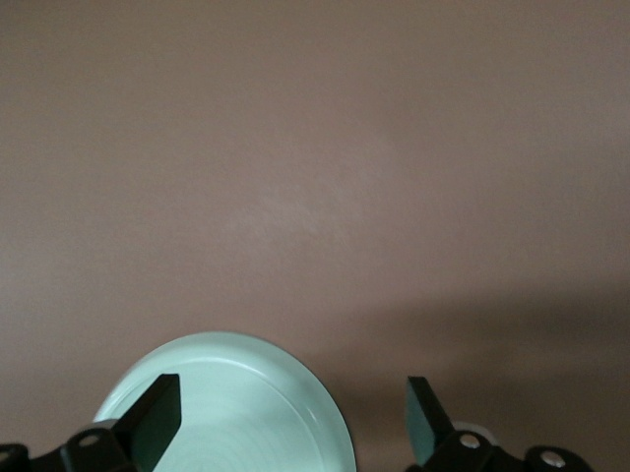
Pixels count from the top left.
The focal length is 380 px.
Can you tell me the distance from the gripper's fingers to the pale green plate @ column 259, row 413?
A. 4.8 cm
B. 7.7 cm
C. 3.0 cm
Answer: B.
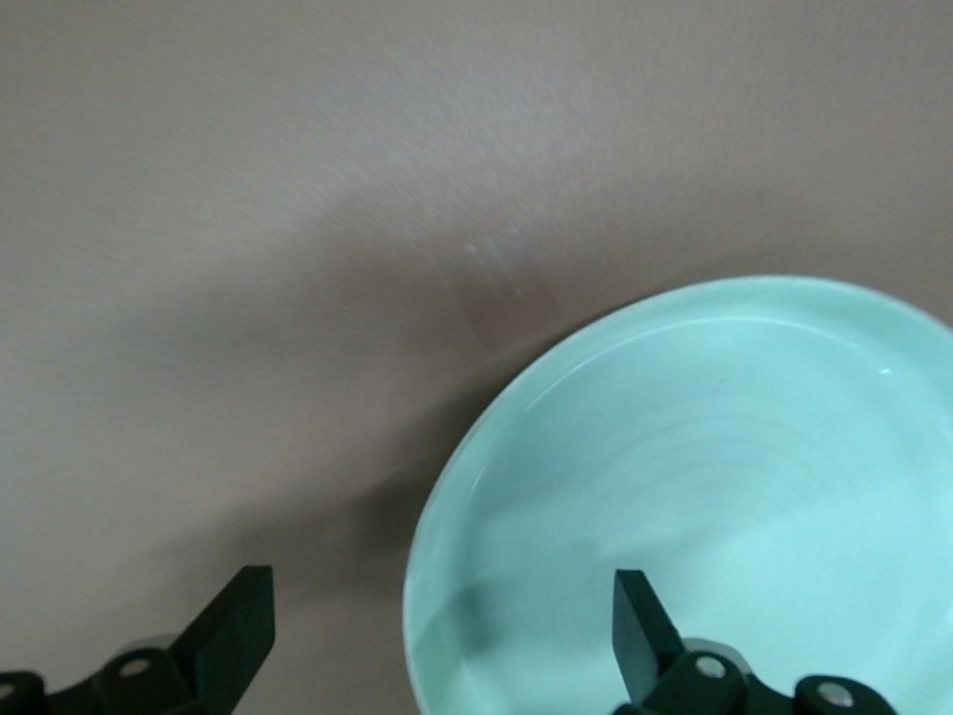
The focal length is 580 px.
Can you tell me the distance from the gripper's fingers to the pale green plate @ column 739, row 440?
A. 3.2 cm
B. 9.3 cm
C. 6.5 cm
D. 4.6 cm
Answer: B.
